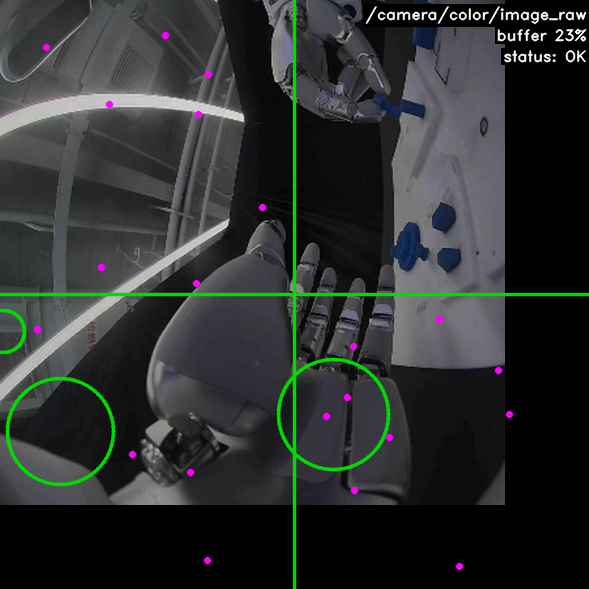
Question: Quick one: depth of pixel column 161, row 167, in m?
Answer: I'd say 2.22 m.

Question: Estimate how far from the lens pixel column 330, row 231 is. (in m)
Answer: Its depth is about 1.13 m.

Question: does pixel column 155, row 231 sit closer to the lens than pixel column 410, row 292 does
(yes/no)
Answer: no

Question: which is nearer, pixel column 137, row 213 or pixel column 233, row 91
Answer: Pixel column 137, row 213, I think.

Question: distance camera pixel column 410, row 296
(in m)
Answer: It's 0.19 m away.

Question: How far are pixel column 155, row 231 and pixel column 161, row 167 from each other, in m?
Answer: Straight line: 0.78 m.

